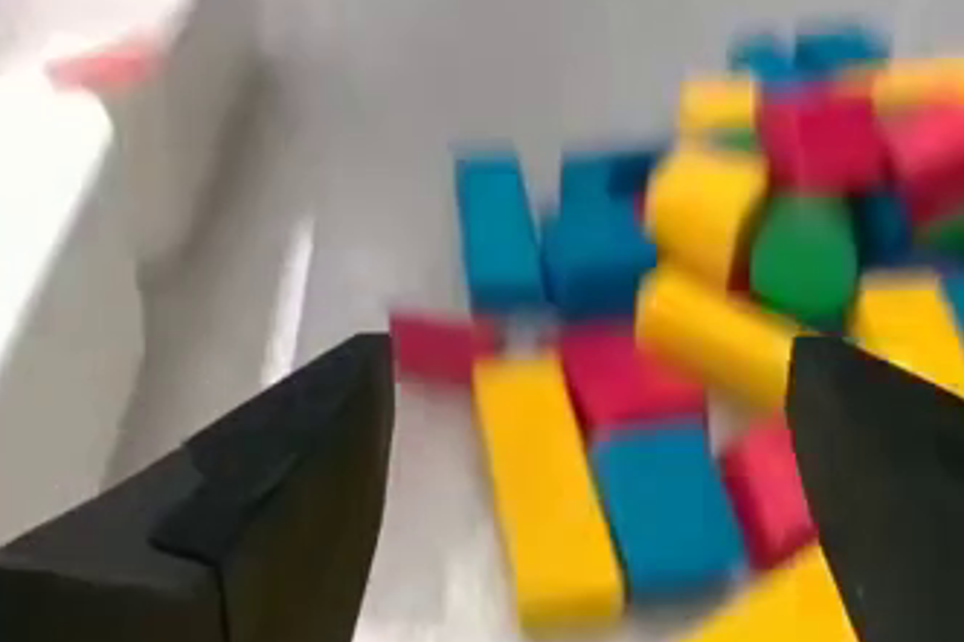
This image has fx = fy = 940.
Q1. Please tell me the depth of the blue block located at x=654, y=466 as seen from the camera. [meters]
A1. 0.240 meters from the camera.

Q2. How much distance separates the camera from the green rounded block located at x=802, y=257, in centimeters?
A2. About 28.0 centimeters from the camera.

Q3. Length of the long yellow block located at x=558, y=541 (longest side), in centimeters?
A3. Roughly 7.6 centimeters at its longest.

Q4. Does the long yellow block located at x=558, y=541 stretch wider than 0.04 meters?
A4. no

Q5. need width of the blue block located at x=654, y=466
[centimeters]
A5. About 3.0 centimeters across.

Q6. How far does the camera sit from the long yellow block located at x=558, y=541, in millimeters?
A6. Approximately 230 millimeters.

